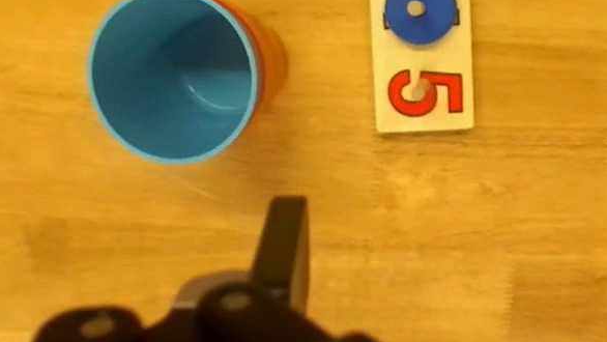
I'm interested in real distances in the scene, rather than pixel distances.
1. Quick check: how far is the spot at <147, 246> from the spot at <127, 20>? A rough figure will do.
0.17 meters
2. Find the depth of the spot at <127, 20>. A rough figure will do.
0.36 meters
3. Does the spot at <228, 289> appear closer to the camera than the spot at <463, 323> in this picture? Return a boolean.
True
4. In this photo, does the spot at <490, 232> lie less than 0.6 meters from the point the shot was taken from? Return a boolean.
True
5. Checking: how far is the spot at <147, 246> from my camera right now? A rough figure will do.
0.48 meters
